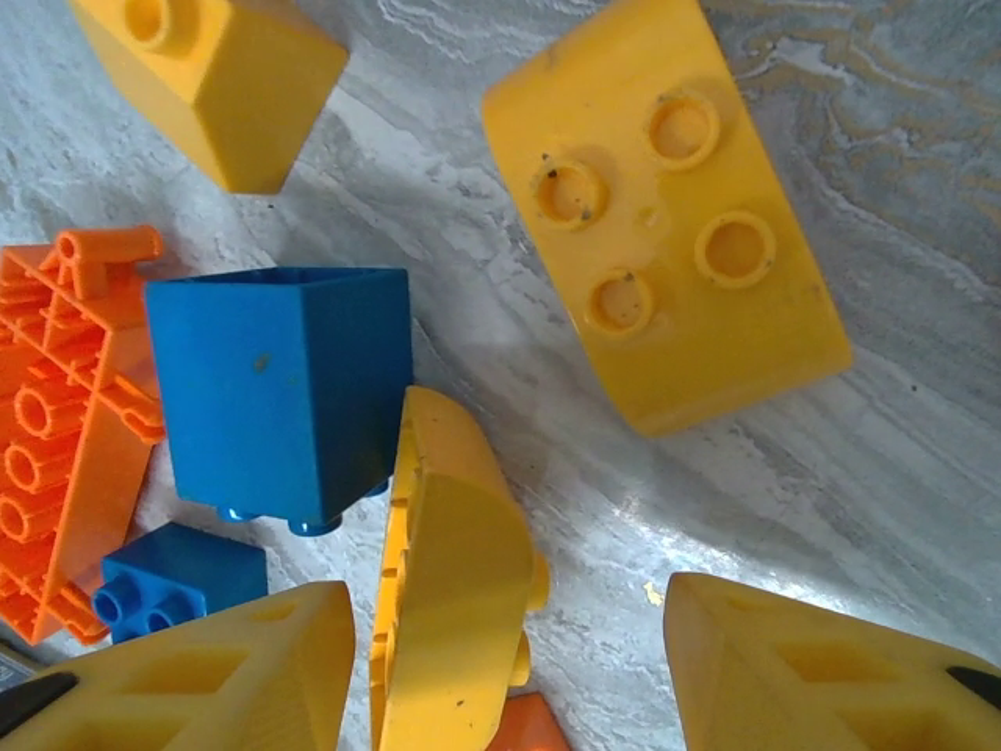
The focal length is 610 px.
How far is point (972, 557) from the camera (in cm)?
9.3
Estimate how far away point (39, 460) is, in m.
0.133
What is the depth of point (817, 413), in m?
0.096
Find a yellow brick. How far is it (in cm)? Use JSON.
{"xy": [631, 155], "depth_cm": 7.9}
